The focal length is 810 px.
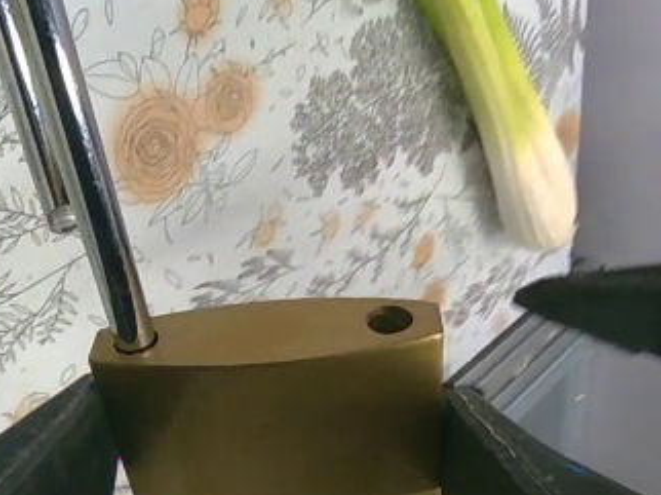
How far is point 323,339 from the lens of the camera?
13.0cm

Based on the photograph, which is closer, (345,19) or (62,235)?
(62,235)

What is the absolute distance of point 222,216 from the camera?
1.169 ft

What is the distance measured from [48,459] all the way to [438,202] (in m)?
0.40

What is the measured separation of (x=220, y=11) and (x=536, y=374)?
0.45 meters

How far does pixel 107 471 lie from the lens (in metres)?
0.14

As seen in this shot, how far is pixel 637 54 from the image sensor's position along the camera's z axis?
1.973 ft

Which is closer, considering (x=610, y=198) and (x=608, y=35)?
(x=608, y=35)

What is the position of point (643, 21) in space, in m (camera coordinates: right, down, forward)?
(0.220, -0.158, 0.589)

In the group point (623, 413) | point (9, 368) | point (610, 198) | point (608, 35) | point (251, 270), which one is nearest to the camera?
point (9, 368)

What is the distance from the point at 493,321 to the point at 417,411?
464 millimetres

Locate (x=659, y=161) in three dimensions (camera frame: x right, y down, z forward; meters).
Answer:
(0.247, -0.064, 0.624)

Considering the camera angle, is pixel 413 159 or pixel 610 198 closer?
pixel 413 159

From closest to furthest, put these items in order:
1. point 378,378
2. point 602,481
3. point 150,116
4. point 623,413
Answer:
point 602,481 < point 378,378 < point 150,116 < point 623,413

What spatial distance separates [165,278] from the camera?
0.34 meters

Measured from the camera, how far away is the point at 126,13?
0.969ft

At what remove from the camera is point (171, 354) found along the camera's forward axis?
0.13m

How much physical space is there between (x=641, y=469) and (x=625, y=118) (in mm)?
345

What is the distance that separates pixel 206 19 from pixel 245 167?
0.218ft

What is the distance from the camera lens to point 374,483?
136mm

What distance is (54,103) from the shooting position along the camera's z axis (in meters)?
0.10

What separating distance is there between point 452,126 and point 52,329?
0.27 m

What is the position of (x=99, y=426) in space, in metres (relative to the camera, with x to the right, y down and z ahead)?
(-0.038, 0.030, 0.130)
